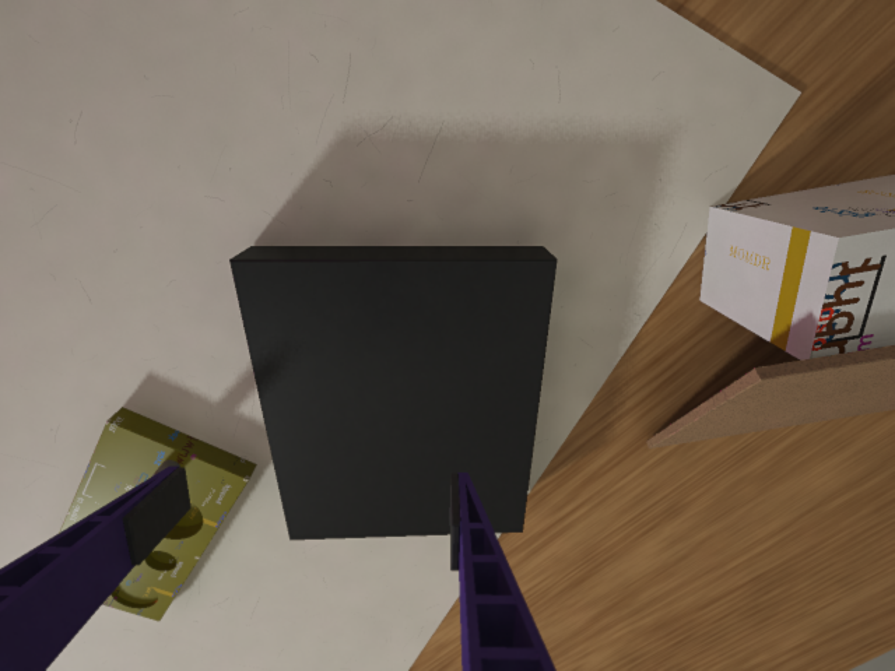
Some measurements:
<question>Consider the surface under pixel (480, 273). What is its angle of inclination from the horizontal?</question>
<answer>0 deg</answer>
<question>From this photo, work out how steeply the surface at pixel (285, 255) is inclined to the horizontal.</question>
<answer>88 deg</answer>
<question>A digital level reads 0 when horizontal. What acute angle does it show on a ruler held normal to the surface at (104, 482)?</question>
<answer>90 deg</answer>
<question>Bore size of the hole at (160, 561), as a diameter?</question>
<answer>20 mm</answer>
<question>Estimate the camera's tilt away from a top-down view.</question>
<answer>25 deg</answer>
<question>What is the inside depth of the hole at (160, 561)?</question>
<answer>6 mm</answer>
